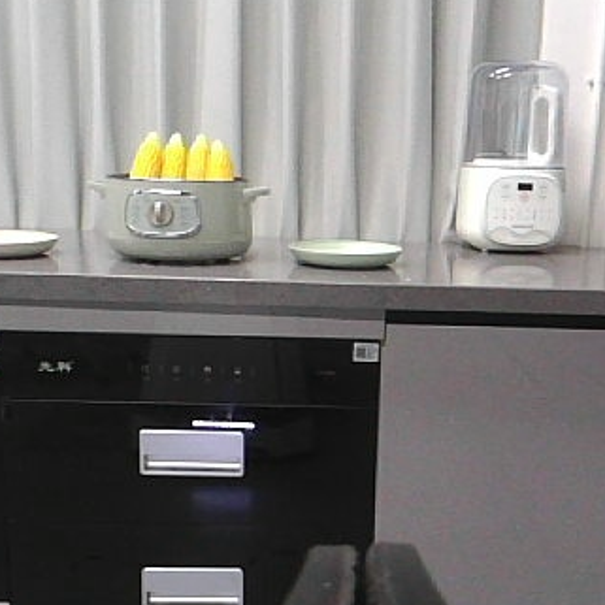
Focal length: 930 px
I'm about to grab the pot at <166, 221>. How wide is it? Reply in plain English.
Measured across, the pot at <166, 221> comes to 12.8cm.
